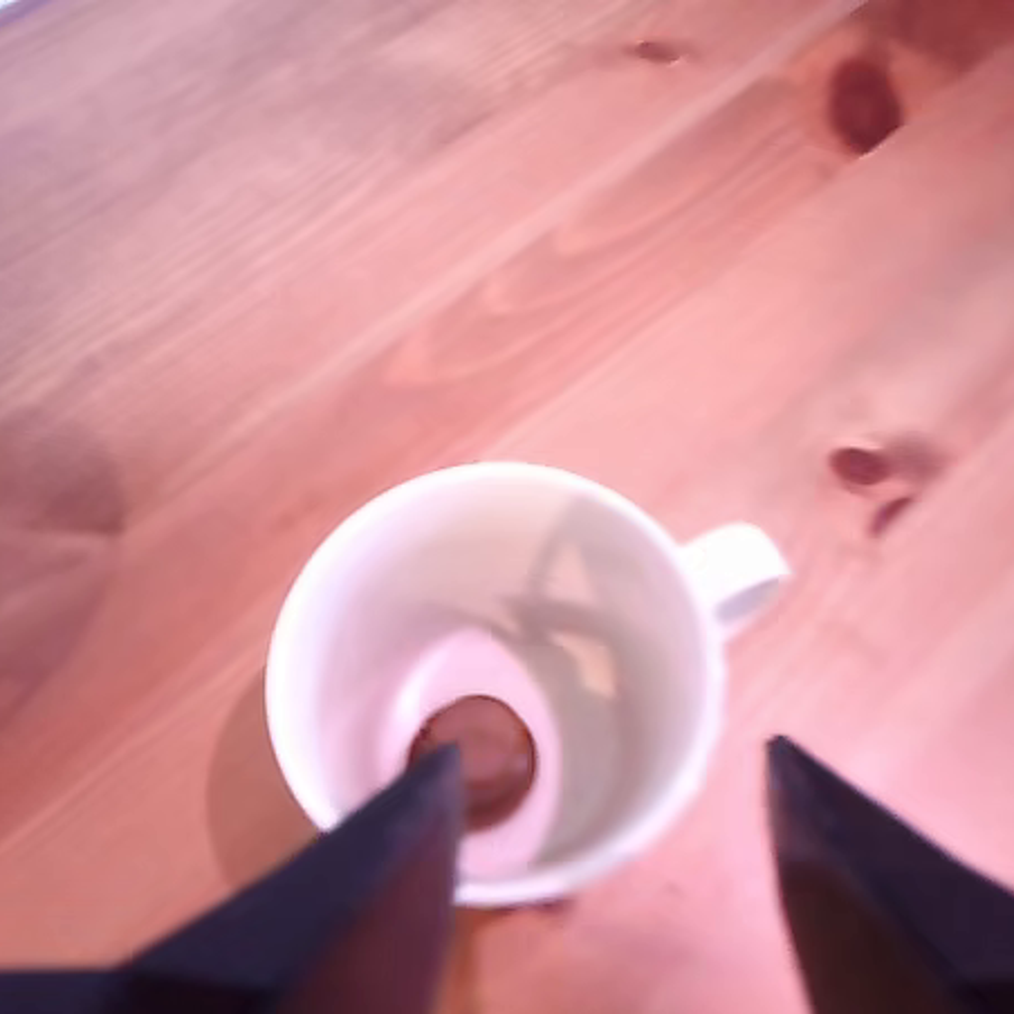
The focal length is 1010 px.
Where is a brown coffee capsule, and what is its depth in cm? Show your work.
Pixel: (478, 750)
Opposite edges: (439, 711), (518, 805)
Apparent span = √((518 − 439)² + (805 − 711)²) = 123 px
True span ≈ 3.0 cm
Depth = focal length × true span / apparent span = 1010 × 3.0 / 123 = 24.6 cm
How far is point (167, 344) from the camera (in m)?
0.290
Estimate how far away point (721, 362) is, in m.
0.300
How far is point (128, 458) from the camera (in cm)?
27.6
